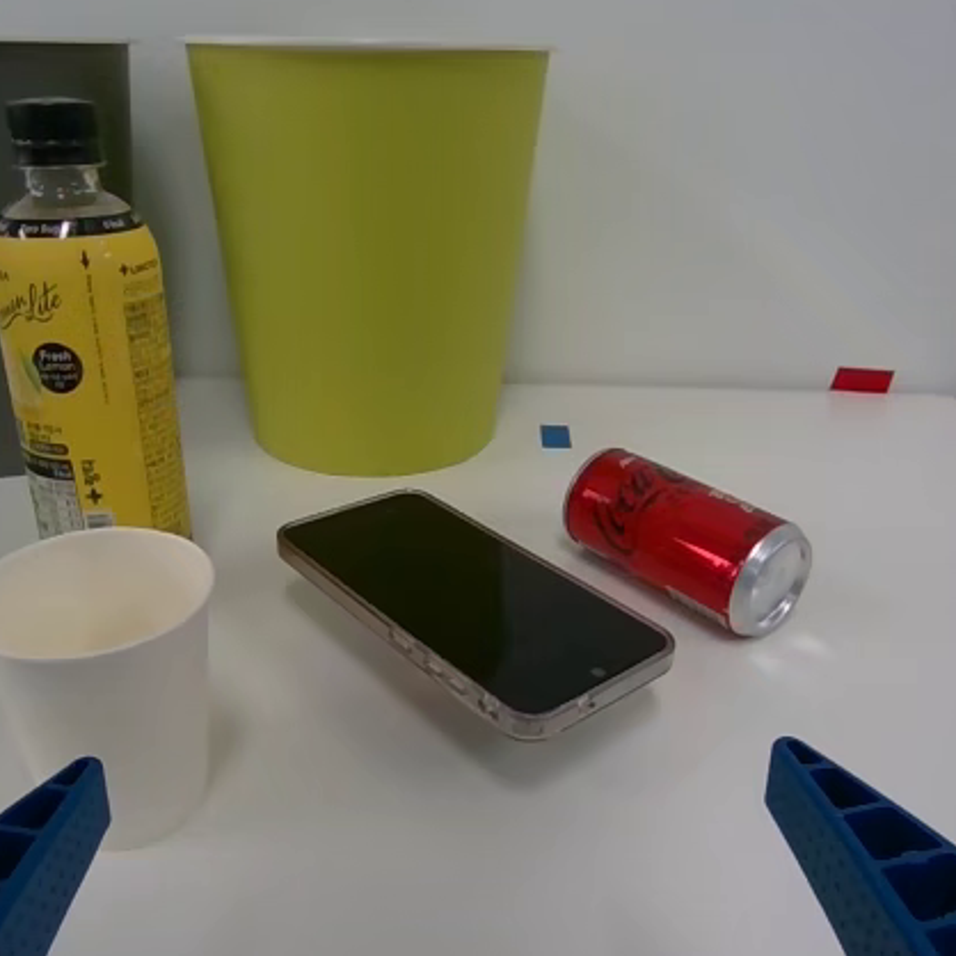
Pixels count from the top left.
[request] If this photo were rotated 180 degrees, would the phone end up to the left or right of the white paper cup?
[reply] left
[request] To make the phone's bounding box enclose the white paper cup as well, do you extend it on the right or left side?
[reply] left
